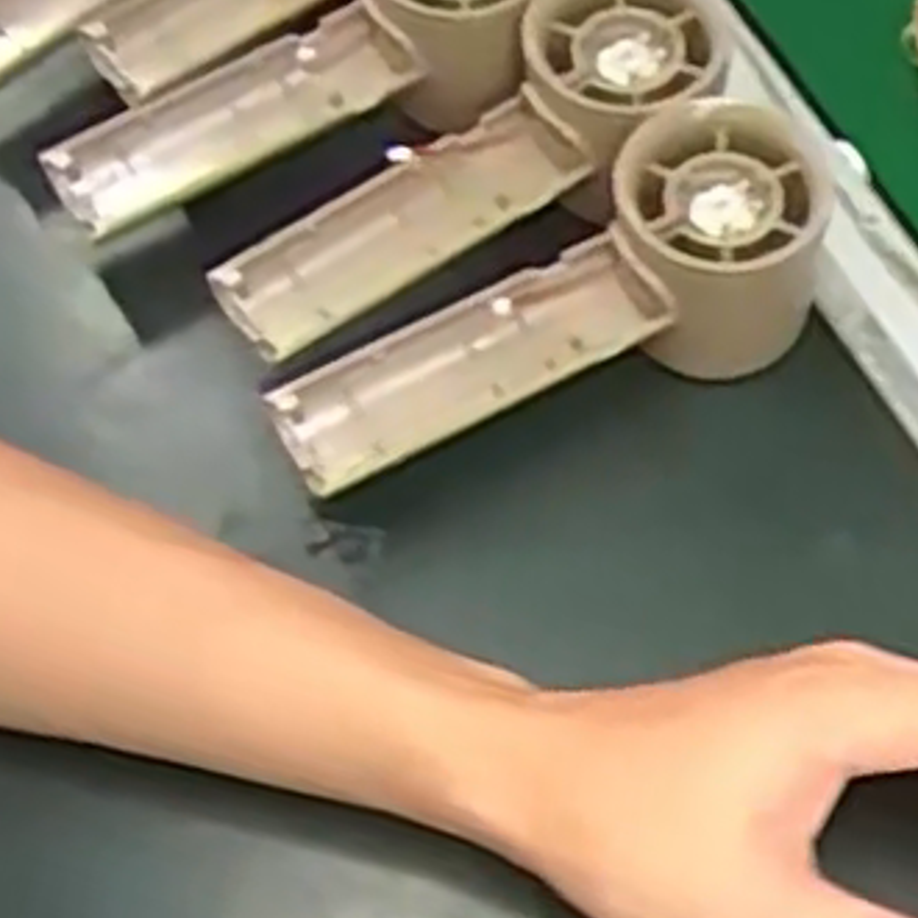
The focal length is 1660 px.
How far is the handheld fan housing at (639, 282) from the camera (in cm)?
44.7
